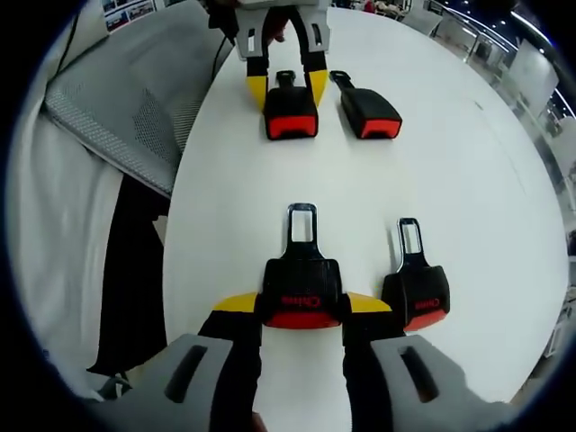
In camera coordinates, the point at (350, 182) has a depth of 167 mm.
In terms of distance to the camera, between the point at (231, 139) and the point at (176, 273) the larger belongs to the point at (231, 139).
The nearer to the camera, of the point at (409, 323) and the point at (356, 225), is the point at (409, 323).
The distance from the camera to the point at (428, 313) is 95 mm.
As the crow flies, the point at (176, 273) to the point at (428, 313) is 196 mm.
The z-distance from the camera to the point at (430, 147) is 194 mm.
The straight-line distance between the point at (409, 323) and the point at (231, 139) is 234 mm.
